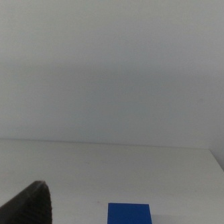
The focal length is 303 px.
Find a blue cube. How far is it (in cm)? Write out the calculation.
Location: (128, 221)
Edges: (107, 222), (151, 222)
Apparent span = 151 − 107 = 44 px
True span ≈ 5.0 cm
Distance = focal length × true span / apparent span = 303 × 5.0 / 44 = 34.4 cm
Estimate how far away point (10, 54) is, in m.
0.609
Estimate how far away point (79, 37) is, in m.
0.602
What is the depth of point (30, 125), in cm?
65.8
